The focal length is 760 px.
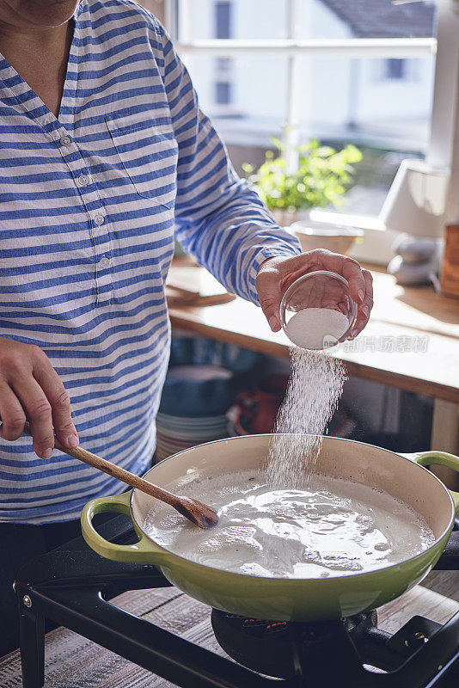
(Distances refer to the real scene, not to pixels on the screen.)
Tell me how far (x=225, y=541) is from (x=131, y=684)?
0.63 ft

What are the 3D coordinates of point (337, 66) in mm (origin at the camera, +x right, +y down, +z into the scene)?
(367, -942, 2570)

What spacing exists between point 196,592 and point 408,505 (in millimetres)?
288

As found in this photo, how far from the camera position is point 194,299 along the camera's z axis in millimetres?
2115

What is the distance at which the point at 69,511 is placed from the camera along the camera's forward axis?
3.54ft

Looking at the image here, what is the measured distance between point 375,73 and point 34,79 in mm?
1724

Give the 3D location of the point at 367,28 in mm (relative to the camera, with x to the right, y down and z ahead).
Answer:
(448, -1022, 2455)

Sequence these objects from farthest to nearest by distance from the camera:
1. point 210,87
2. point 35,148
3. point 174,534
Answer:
1. point 210,87
2. point 35,148
3. point 174,534

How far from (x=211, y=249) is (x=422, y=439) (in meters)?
1.09

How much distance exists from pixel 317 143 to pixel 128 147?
157cm

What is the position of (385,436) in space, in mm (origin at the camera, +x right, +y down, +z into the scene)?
(400, 237, 1941)

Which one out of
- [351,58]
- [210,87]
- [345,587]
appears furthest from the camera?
[210,87]

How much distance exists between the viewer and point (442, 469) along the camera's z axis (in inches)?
62.3

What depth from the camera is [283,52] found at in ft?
8.71

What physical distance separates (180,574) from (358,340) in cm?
118

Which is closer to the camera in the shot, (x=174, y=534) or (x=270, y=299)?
(x=174, y=534)

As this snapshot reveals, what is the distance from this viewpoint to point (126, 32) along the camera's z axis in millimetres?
1128

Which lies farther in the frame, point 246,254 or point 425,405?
point 425,405

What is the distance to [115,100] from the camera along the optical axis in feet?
3.58

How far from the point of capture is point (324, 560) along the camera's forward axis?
71cm

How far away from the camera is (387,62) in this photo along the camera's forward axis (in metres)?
2.44

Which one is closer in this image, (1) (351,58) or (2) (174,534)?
(2) (174,534)

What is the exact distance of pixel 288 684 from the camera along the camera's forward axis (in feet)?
2.04
